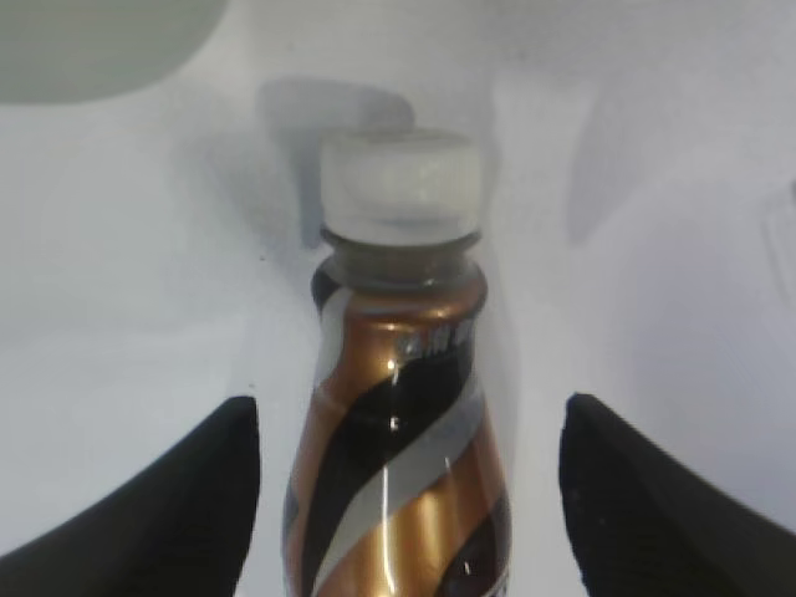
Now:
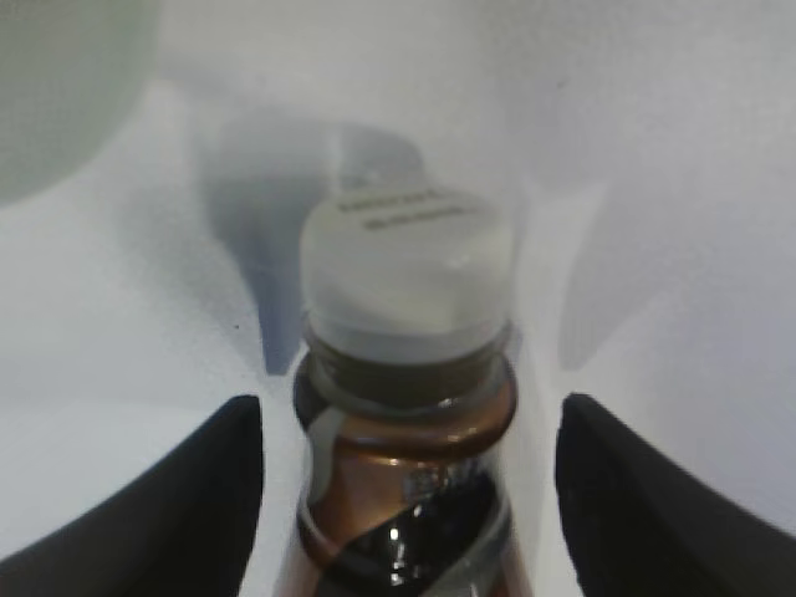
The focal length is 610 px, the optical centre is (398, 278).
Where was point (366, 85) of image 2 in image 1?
[375, 54]
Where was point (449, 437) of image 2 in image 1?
[432, 310]
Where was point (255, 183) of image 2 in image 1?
[286, 131]
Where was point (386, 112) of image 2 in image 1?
[390, 76]
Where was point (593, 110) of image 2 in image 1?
[550, 78]
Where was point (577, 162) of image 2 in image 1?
[539, 120]
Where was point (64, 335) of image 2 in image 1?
[124, 257]
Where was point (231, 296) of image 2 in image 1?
[262, 227]
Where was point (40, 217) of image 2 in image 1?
[115, 155]
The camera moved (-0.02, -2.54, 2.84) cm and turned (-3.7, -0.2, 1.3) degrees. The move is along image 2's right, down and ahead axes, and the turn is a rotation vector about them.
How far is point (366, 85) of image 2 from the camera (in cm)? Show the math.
In image 1: (375, 54)
Lens distortion: small
Corrected for the turn = (375, 54) rotated by (3.7, 0.2, -1.3) degrees = (371, 9)
Disparity in y = 9 - 85 = -76 px
Pixels from centre = 9 - 278 = -269 px
Depth = (focal length * move down - pixels from centre * move ahead) / disparity = (610 * (-2.54) - (-269) * 2.84) / (-76) = (-1549.4 - (-763.96)) / (-76) = -785.44 / (-76) = 10.3 cm
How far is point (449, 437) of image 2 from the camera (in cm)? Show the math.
In image 1: (432, 310)
Lens distortion: small
Corrected for the turn = (432, 310) rotated by (3.7, 0.2, -1.3) degrees = (434, 270)
Disparity in y = 270 - 437 = -167 px
Pixels from centre = 270 - 278 = -8 px
Depth = (focal length * move down - pixels from centre * move ahead) / disparity = (610 * (-2.54) - (-8) * 2.84) / (-167) = (-1549.4 - (-22.72)) / (-167) = -1526.68 / (-167) = 9.1 cm
